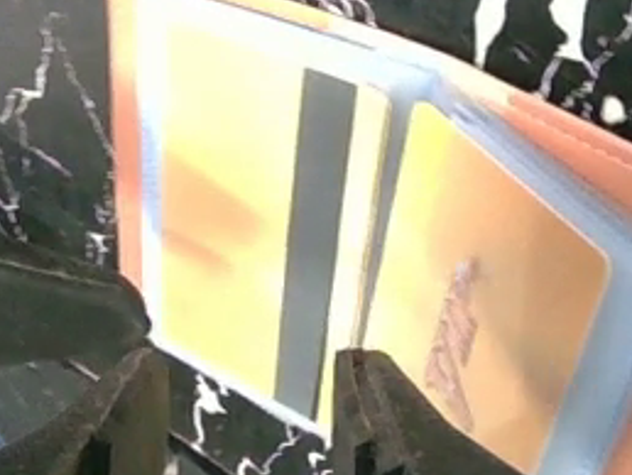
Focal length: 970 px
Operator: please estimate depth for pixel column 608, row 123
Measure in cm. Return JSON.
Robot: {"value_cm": 16.3}
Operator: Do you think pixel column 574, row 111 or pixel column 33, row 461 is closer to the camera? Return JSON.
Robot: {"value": "pixel column 33, row 461"}
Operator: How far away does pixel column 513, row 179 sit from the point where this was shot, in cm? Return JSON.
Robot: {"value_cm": 15.8}
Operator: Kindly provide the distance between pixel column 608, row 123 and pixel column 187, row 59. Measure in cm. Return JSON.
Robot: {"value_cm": 8.7}
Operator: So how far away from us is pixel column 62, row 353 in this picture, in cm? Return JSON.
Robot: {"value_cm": 17.7}
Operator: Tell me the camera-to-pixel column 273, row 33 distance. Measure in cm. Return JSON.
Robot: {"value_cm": 18.6}
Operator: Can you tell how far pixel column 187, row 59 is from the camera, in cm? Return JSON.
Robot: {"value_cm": 20.2}
